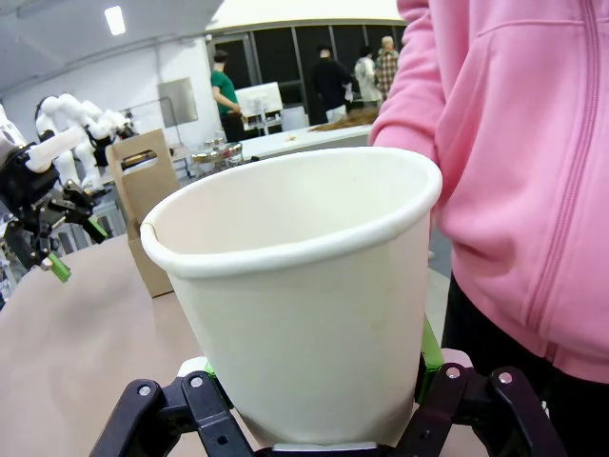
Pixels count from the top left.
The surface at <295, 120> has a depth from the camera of 4.76 meters.
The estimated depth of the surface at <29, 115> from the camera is 4.37 meters.
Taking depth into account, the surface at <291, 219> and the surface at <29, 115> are 6.68 meters apart.
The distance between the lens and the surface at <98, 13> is 2.84 meters.
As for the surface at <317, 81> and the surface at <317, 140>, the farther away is the surface at <317, 81>.
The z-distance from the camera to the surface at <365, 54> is 4.91 meters.
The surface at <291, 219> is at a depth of 0.14 meters.
